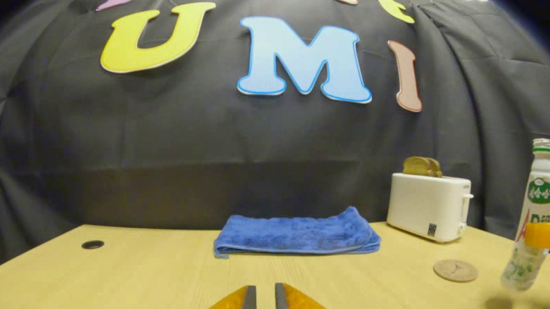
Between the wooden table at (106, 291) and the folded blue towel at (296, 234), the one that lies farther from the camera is the folded blue towel.
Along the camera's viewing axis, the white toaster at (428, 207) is 43.4 centimeters out.
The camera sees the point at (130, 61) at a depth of 47.9 centimeters.
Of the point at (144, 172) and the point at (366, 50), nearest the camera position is the point at (144, 172).
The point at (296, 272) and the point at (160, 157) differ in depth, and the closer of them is the point at (296, 272).
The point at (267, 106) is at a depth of 54.9 centimeters.
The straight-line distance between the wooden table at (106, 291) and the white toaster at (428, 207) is 67.8 centimeters.
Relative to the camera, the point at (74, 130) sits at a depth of 43.7 centimeters.
